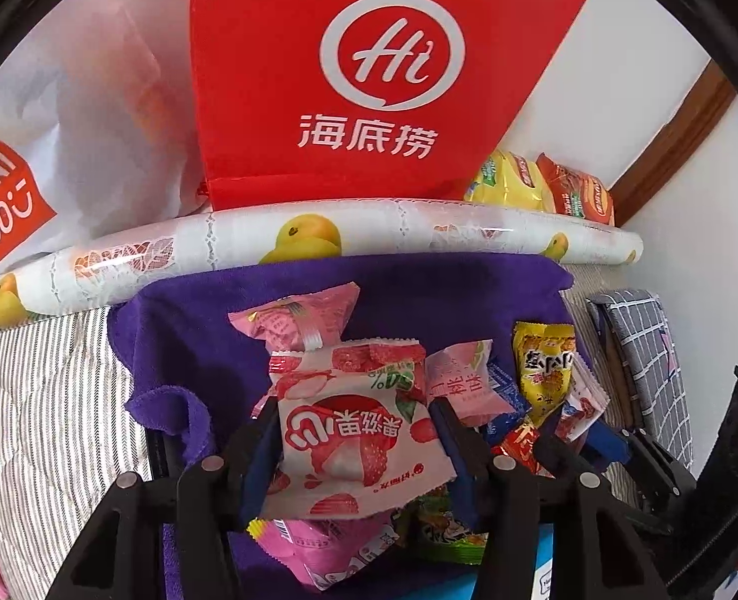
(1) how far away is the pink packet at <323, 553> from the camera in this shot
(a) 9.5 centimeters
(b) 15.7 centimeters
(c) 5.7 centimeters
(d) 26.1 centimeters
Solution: (a) 9.5 centimeters
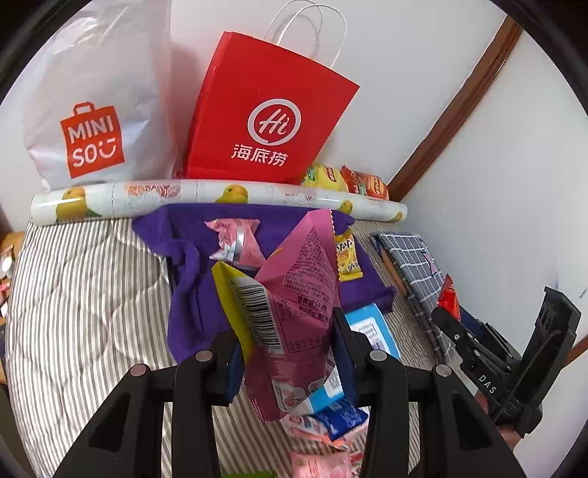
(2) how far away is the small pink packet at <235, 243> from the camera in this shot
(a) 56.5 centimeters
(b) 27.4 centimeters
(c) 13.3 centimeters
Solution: (b) 27.4 centimeters
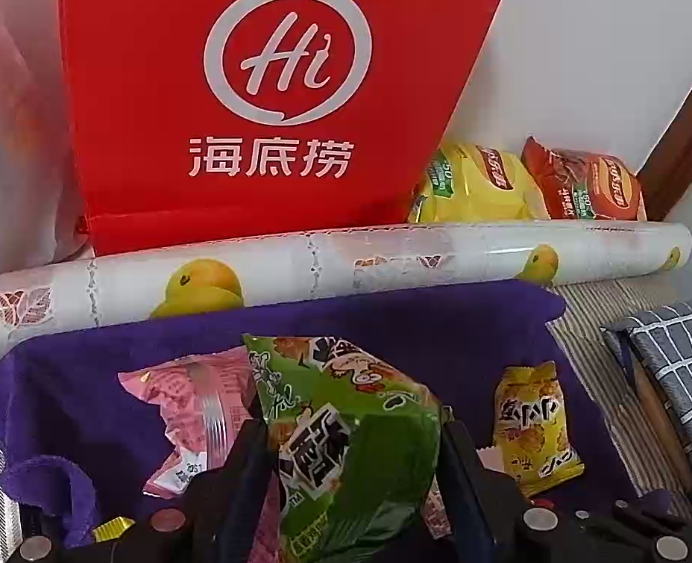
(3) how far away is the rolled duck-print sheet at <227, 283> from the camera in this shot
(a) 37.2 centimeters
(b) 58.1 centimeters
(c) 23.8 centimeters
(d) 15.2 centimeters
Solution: (c) 23.8 centimeters
